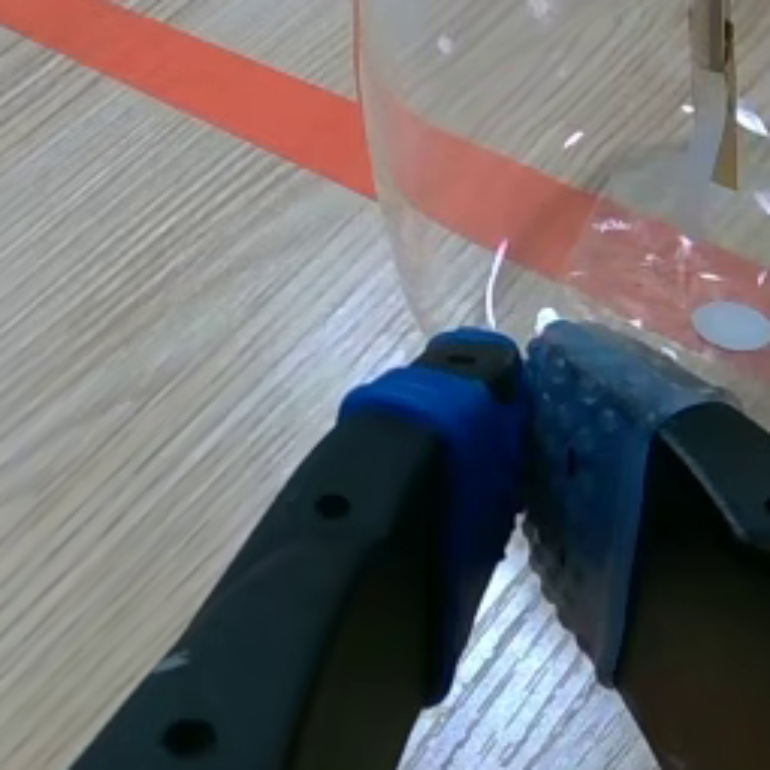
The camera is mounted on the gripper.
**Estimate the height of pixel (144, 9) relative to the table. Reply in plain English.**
It's 0.0 centimetres up.

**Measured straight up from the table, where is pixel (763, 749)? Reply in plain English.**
It's 5.7 centimetres up.

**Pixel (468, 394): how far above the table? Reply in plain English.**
Its height is 6.1 centimetres.

